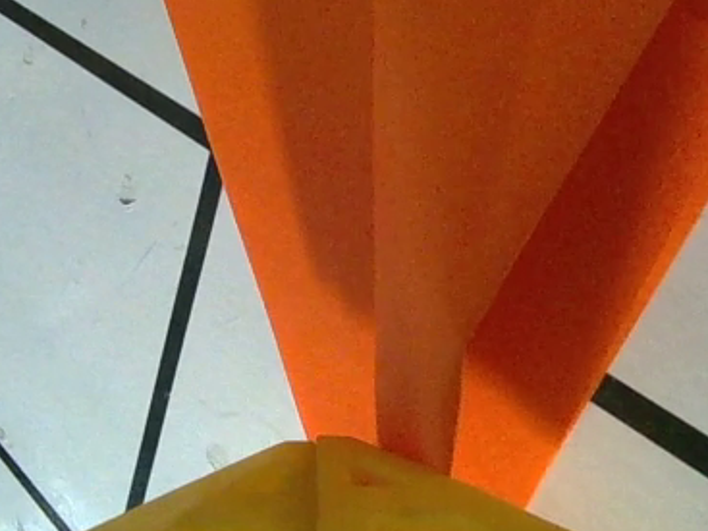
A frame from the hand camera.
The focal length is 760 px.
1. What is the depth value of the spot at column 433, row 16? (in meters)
0.079 meters
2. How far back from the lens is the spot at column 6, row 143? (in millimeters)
145 millimeters
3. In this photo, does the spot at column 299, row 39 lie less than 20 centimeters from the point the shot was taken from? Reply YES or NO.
YES
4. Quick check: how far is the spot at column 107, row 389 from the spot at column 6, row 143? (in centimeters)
5.2 centimeters
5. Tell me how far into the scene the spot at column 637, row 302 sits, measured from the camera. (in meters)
0.078 meters
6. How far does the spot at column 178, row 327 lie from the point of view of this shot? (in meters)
0.125 meters
